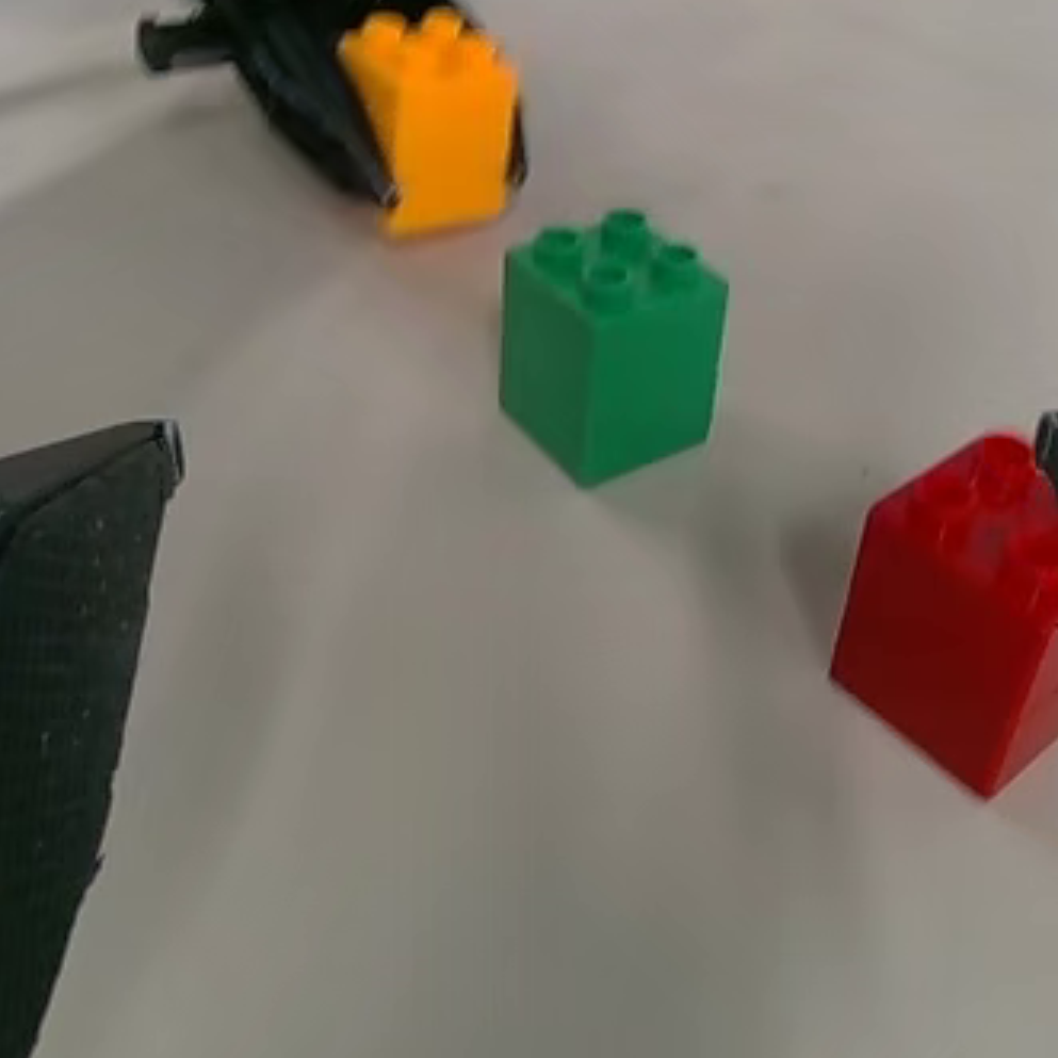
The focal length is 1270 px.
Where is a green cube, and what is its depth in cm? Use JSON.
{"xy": [615, 311], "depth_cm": 22.7}
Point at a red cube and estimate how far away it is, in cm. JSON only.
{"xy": [970, 647], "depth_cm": 17.8}
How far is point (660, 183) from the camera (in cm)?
34.8
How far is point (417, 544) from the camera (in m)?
0.226
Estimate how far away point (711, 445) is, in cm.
25.5
